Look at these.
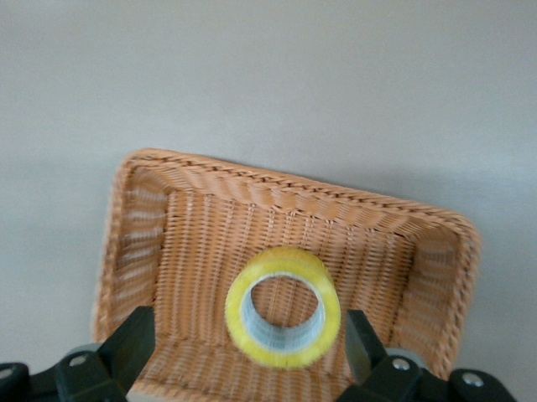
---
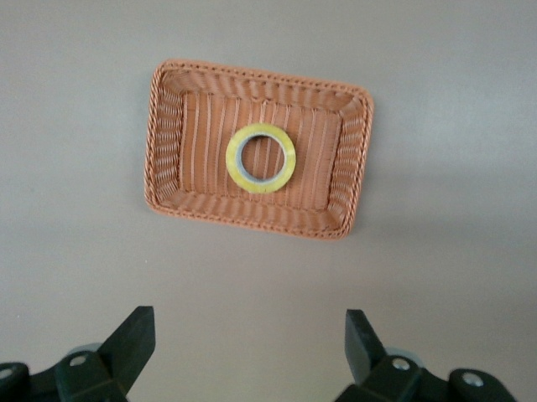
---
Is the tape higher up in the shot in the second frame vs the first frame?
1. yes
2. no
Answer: 1
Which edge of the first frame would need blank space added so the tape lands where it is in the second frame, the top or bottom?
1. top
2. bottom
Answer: 2
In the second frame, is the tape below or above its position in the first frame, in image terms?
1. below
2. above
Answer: 2
